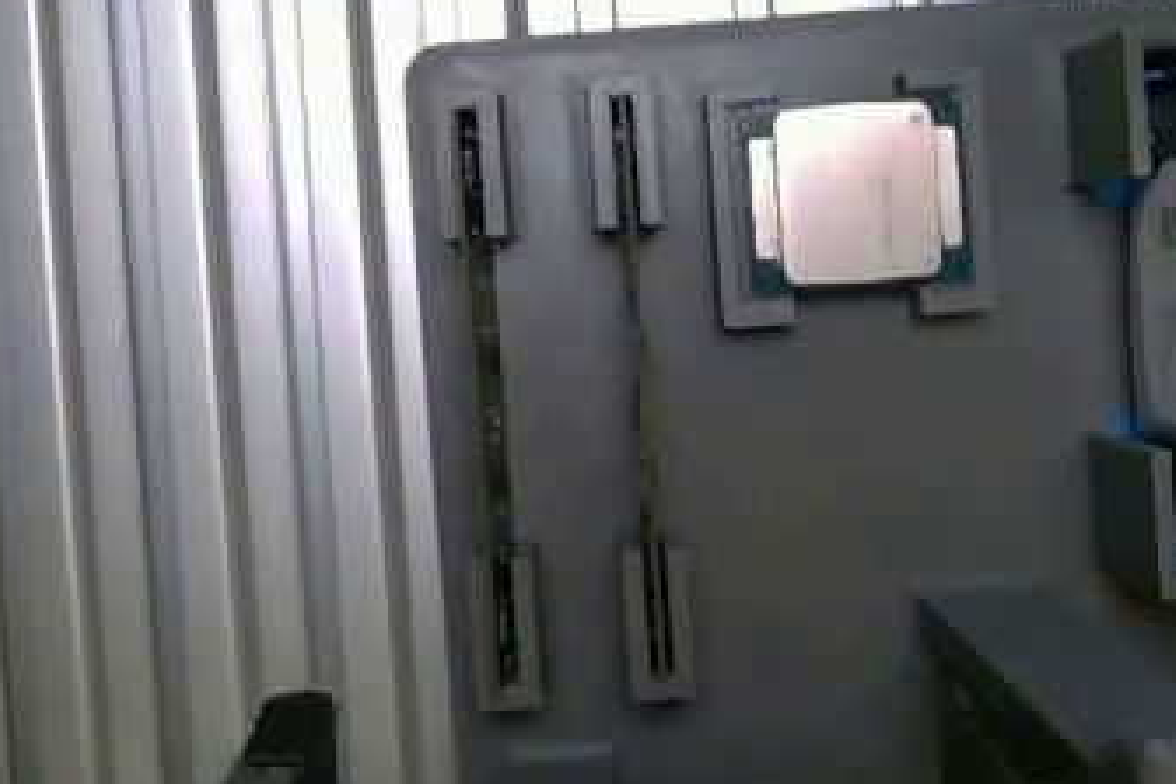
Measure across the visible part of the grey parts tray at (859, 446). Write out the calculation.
Actual span ≈ 16.9 cm
Opposite edges: (436, 445), (1127, 391)
Span in pixels = √((1127 - 436)² + (445 - 391)²) = 693 px
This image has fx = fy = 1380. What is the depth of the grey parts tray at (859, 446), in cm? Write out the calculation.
Depth = focal length · actual span / span in pixels = 1380 · 16.9 / 693 = 33.7 cm
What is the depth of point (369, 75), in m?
0.347
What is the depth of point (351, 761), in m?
0.348
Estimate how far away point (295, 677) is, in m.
0.348
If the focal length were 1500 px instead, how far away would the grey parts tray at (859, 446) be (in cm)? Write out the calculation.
Depth = focal length · actual span / span in pixels = 1500 · 16.9 / 693 = 36.6 cm
